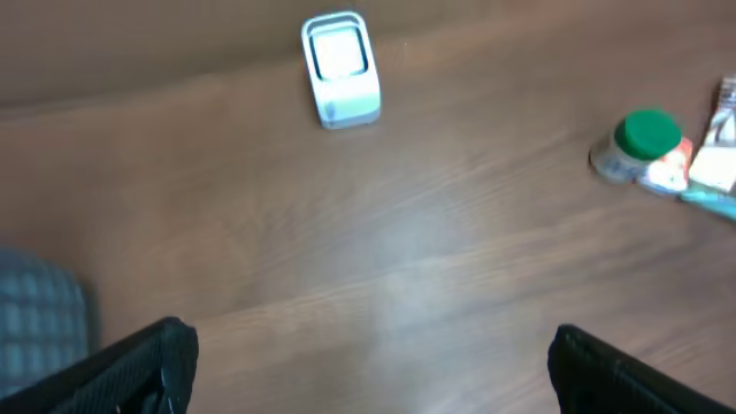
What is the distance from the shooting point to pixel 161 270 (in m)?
0.485

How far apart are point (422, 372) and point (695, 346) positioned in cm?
33.1

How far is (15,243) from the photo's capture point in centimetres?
50.0

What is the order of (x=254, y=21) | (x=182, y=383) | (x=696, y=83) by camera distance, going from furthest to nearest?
(x=696, y=83) → (x=254, y=21) → (x=182, y=383)

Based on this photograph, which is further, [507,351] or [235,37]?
[235,37]

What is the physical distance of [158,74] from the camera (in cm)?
58.3

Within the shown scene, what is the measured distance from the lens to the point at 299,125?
1.818 feet

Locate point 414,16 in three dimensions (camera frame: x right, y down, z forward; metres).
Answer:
(0.071, -0.306, 0.592)

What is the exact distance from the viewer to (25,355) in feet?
1.076

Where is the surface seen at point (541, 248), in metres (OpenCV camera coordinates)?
(0.225, 0.053, 0.488)

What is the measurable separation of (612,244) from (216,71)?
630mm

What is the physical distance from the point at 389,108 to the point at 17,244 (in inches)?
21.50

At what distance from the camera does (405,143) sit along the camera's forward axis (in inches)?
21.35

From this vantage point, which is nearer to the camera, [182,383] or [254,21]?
[182,383]

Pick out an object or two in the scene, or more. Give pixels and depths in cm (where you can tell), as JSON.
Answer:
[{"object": "green-lidded jar", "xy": [644, 145], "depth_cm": 44.3}, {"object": "grey mesh bin", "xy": [41, 311]}]

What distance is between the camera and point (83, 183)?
0.529 m

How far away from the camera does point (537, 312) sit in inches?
18.19

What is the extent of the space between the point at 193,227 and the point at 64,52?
1.001 ft
